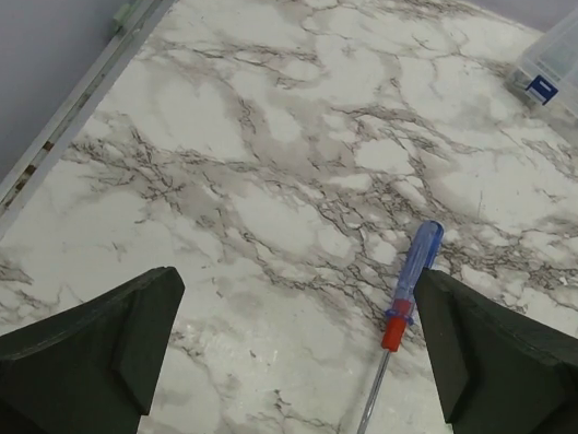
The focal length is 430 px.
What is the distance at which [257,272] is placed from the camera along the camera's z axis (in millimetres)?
355

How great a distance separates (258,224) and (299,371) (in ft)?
0.412

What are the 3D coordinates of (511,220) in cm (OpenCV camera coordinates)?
(21.4, 0.3, 39.6)

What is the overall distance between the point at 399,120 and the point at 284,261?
191 millimetres

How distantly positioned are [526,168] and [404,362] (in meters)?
0.239

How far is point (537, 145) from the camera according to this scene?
0.435 metres

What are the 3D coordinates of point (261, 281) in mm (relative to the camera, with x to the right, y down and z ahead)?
(-22, 53, 353)

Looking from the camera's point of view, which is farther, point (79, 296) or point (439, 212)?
point (439, 212)

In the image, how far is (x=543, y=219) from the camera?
1.313 ft

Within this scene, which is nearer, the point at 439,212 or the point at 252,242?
the point at 252,242

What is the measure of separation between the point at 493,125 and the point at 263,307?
1.005 ft

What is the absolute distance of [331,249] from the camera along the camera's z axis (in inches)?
14.53

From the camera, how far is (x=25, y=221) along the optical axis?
35.7cm

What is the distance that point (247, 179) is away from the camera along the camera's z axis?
1.276 feet

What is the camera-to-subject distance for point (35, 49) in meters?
0.396

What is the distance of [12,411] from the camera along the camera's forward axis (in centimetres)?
7.3

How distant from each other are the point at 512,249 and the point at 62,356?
39.0cm

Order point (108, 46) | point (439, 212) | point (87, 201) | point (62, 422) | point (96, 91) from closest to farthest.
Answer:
1. point (62, 422)
2. point (87, 201)
3. point (439, 212)
4. point (96, 91)
5. point (108, 46)

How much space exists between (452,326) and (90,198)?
33.3cm

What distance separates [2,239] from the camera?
35.0 cm

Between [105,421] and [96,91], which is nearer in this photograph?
[105,421]

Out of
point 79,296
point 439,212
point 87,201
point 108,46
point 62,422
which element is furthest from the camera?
point 108,46

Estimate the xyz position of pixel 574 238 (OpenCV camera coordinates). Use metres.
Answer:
(0.276, 0.021, 0.395)
